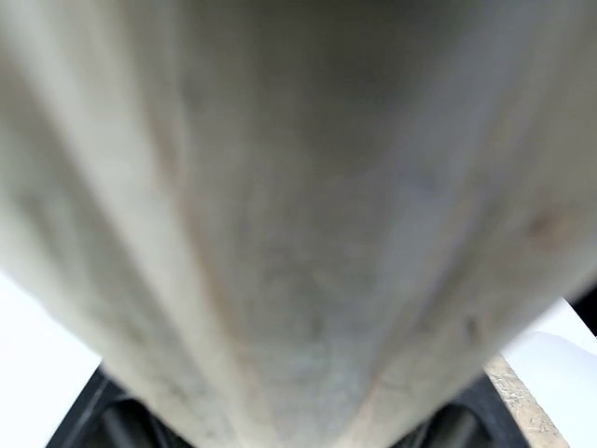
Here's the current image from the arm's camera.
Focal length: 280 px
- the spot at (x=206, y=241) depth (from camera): 3 inches.
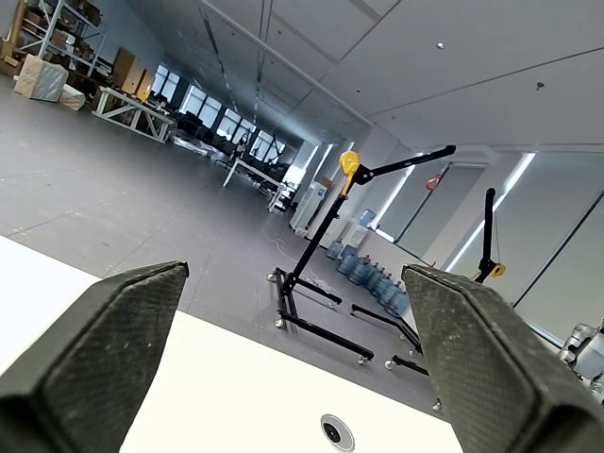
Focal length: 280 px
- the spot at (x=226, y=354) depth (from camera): 17 inches.
